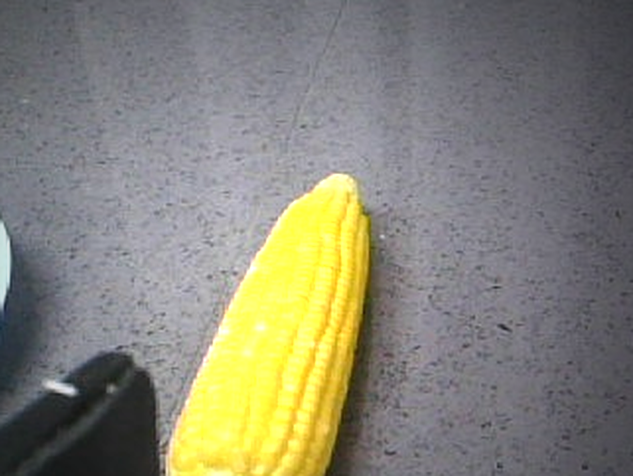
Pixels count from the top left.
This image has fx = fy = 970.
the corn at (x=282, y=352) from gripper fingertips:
22.5 centimetres
